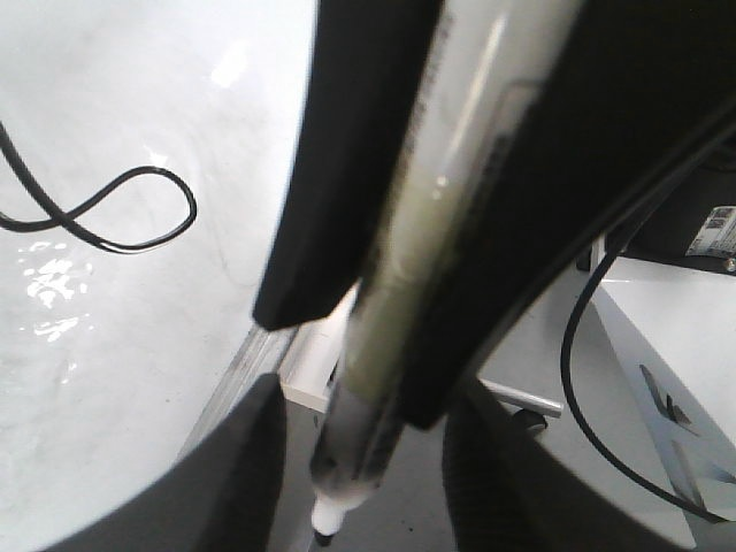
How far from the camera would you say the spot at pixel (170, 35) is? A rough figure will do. 26 centimetres
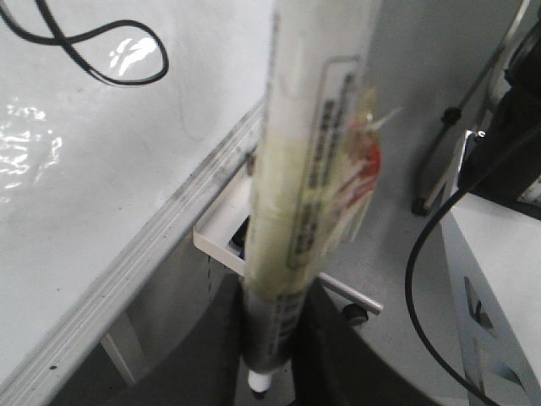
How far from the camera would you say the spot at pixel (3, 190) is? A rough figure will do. 17 centimetres
